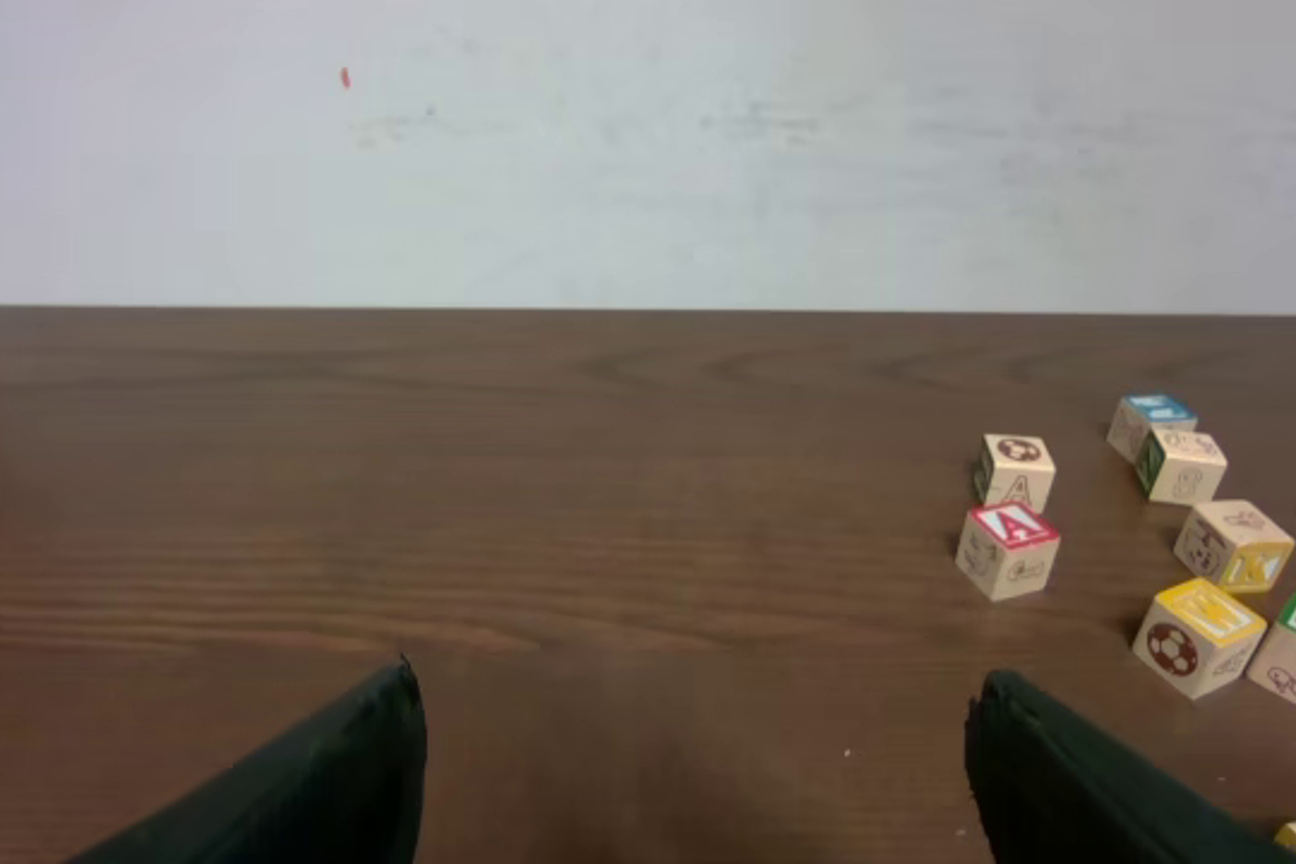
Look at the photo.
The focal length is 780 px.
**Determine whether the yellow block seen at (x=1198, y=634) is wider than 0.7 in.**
Yes.

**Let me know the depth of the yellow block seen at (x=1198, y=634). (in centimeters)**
29.2

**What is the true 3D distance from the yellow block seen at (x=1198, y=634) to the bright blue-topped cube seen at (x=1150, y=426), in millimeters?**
156

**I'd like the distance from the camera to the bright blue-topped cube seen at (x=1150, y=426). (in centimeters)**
41.5

